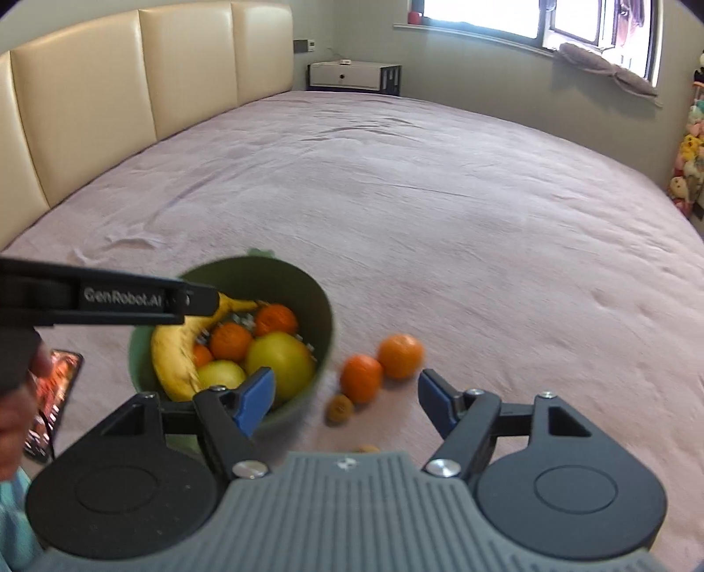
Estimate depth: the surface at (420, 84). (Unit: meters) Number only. 1.822
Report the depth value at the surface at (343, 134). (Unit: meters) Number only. 0.884
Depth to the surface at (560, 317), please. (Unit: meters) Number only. 0.375
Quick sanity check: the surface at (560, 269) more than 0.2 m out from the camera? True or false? true
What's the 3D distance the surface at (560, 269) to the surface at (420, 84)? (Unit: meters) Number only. 1.941
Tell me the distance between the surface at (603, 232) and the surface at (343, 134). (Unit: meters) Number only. 0.741
